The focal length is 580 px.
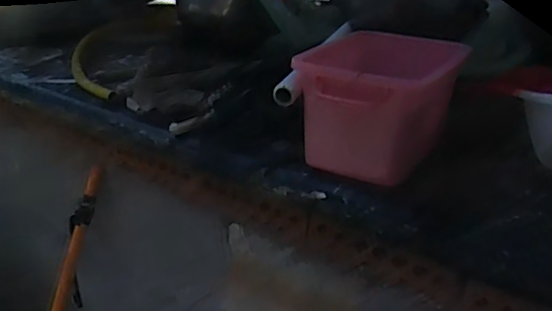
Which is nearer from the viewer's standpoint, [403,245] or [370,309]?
[403,245]

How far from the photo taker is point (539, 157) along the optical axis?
0.81 meters

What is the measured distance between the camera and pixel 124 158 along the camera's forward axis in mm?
1079

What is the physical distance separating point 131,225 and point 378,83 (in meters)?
0.63

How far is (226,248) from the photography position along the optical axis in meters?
0.98

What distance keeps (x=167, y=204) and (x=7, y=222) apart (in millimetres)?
621

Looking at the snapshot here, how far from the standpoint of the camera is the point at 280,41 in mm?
1256

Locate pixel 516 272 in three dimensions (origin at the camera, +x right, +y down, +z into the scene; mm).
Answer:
(273, 133, 656)

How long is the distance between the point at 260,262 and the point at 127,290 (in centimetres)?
36.8

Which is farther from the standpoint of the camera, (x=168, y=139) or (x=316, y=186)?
(x=168, y=139)

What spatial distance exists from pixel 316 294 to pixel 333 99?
316 millimetres

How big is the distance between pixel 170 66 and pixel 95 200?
1.144 feet

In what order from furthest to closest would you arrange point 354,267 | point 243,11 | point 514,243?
point 243,11 → point 354,267 → point 514,243

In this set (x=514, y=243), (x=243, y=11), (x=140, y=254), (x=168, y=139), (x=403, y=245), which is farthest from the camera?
(x=243, y=11)

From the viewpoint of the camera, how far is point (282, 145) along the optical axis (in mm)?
869

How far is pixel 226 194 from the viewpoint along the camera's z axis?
0.94 metres

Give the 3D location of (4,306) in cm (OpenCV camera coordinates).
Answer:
(-69.5, 38.5, 147.7)

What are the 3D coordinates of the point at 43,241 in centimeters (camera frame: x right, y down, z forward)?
(-55.2, 20.5, 137.1)

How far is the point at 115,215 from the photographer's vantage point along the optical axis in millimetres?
1136

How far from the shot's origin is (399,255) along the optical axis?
74.9cm

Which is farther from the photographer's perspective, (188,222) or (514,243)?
(188,222)

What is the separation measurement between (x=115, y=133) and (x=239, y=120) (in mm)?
259

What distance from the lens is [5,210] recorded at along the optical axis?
1439mm
